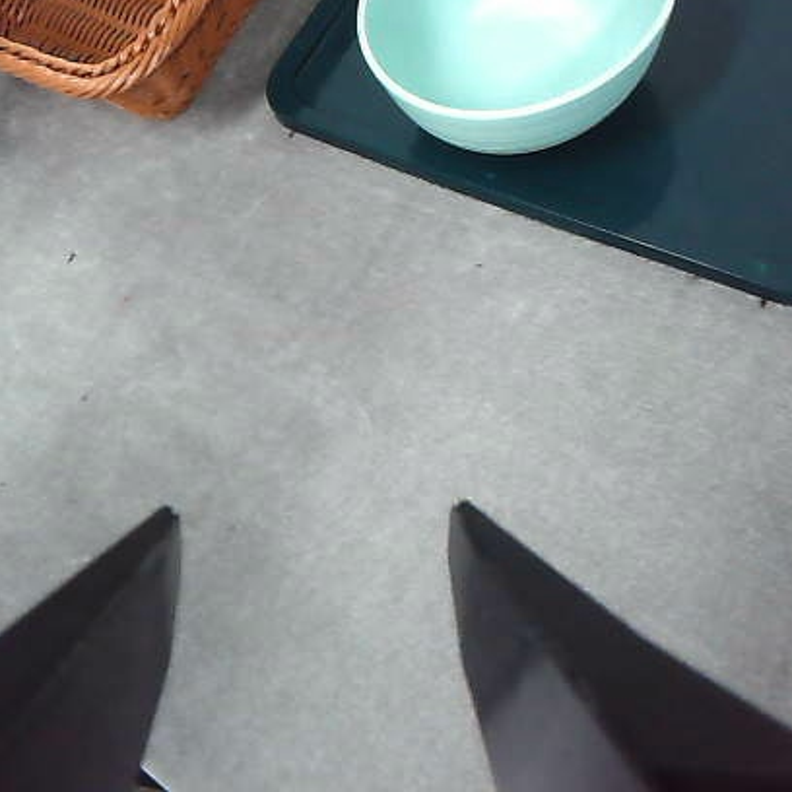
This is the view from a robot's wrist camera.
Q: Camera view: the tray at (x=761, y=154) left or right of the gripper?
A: right
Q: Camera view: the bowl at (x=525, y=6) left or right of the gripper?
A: right
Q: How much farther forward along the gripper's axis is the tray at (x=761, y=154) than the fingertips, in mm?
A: around 231 mm
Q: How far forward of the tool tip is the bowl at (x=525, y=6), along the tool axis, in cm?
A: around 30.4 cm
